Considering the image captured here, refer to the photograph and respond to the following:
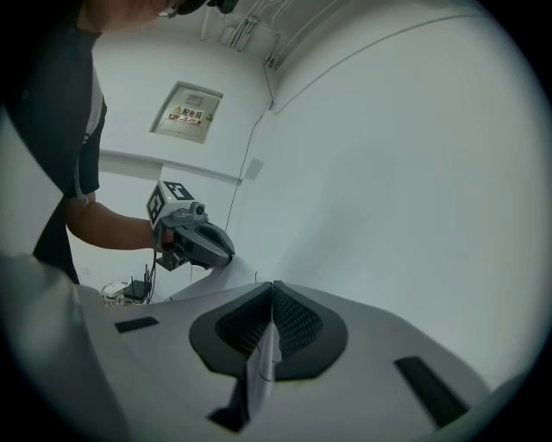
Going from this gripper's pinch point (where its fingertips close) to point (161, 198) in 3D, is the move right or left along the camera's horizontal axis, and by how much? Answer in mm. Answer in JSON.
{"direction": "left", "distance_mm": 179}

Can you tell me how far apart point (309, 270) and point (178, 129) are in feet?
4.418

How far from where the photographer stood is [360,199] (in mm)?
357

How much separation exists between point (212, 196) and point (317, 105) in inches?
38.41

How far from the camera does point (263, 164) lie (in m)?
0.977

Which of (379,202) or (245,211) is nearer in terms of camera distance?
(379,202)

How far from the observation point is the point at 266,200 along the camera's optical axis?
81.8cm

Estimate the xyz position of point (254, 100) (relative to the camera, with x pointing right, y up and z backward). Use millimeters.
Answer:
(-220, 1172, -1009)

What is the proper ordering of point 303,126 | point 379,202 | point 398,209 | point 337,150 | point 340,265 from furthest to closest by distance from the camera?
point 303,126, point 337,150, point 340,265, point 379,202, point 398,209

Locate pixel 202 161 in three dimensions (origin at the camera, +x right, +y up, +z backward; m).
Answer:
(-0.587, 0.463, -0.892)

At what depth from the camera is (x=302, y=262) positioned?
506 millimetres

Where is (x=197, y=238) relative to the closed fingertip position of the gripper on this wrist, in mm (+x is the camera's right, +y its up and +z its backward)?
(-112, 25, -70)

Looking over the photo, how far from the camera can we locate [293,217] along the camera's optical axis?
0.595m

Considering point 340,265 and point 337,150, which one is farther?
point 337,150

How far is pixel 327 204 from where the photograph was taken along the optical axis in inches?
17.98

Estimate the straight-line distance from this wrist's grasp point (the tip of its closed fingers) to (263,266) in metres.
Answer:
0.648

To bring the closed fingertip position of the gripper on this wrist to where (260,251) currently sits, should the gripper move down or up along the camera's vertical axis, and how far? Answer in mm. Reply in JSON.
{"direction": "down", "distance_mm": 137}

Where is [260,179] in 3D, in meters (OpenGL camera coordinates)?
(-0.122, 0.299, -0.946)

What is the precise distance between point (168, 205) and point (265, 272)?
620 millimetres

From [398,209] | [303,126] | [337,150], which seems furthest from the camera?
[303,126]

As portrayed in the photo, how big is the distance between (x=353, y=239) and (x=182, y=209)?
0.433 metres

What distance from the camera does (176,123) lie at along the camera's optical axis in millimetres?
765

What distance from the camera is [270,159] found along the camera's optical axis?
0.884 metres

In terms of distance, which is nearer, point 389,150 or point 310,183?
point 389,150

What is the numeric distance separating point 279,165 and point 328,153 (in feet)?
1.182

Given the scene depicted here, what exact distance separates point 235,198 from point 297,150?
2.238 feet

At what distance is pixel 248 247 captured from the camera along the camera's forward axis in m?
0.903
